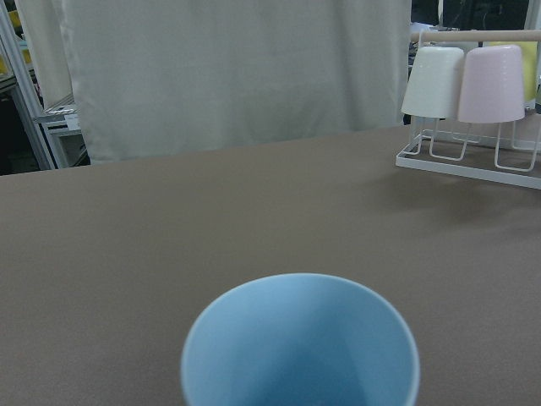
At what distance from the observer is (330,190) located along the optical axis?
534 mm

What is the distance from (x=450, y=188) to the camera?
1.661 ft

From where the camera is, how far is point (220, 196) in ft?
1.799

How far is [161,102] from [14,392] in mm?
1043

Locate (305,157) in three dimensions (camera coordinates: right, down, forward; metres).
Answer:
(0.057, -0.078, 0.646)

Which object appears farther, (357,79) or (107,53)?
(357,79)

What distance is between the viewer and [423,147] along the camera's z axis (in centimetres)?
60.7

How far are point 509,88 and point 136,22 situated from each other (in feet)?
3.312

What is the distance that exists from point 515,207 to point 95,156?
1184mm

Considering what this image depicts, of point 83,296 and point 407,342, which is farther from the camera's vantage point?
point 83,296

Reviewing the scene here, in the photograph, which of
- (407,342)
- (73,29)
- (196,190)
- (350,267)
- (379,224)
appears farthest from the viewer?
(73,29)

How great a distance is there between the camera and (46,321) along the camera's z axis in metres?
0.359

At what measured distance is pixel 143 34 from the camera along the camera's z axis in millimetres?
1128

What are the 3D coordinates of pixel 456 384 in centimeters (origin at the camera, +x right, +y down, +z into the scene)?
(12.5, 12.1, 26.6)

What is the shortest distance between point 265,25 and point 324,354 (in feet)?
3.761

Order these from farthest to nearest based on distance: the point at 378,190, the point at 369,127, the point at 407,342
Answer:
the point at 369,127, the point at 378,190, the point at 407,342

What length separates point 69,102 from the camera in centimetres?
134.0

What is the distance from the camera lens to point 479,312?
1.048 ft

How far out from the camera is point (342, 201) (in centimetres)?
50.2

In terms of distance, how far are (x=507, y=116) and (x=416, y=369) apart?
413 millimetres

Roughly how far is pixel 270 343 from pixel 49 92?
1472mm

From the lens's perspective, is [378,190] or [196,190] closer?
[378,190]

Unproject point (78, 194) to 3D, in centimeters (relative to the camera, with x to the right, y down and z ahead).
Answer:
(-29.4, -1.6, 60.0)
